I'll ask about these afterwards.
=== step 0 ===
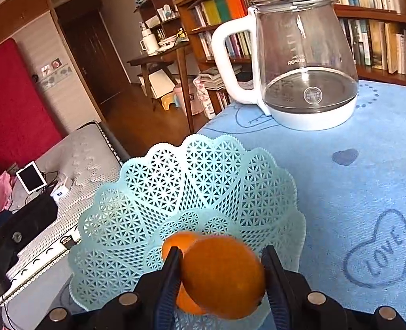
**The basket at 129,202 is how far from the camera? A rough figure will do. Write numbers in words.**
twenty-six centimetres

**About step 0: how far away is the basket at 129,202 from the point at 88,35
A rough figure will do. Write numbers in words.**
five hundred sixty-six centimetres

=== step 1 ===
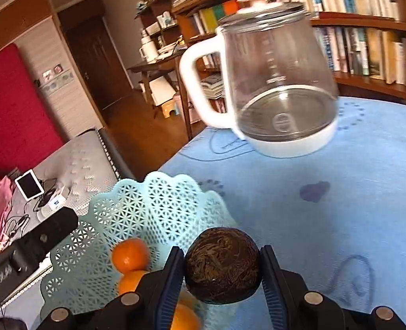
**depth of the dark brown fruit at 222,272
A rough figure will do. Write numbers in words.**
ten centimetres

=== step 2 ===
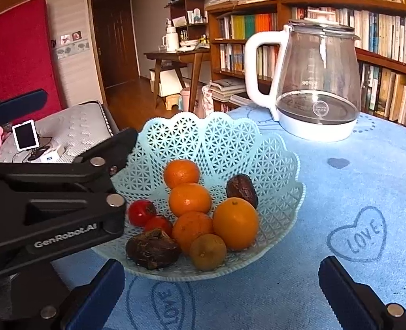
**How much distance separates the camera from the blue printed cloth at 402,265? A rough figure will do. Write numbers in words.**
fifteen centimetres

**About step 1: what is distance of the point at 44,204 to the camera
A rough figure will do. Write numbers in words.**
one hundred twenty-nine centimetres

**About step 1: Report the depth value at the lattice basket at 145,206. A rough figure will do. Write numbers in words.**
twenty-seven centimetres

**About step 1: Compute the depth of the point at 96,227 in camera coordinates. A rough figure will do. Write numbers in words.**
twenty-six centimetres

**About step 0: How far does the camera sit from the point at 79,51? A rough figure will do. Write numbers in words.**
four hundred thirty-nine centimetres

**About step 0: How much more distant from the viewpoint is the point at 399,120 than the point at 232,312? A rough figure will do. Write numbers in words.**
seventeen centimetres

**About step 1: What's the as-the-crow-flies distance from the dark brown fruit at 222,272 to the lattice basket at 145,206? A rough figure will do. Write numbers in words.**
eighteen centimetres

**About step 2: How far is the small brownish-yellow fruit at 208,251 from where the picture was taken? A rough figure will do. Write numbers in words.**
seventeen centimetres

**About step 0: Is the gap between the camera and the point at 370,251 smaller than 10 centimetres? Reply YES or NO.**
NO

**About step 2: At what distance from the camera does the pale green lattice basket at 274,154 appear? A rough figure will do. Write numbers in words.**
twenty-five centimetres

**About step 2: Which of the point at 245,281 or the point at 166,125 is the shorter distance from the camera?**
the point at 245,281

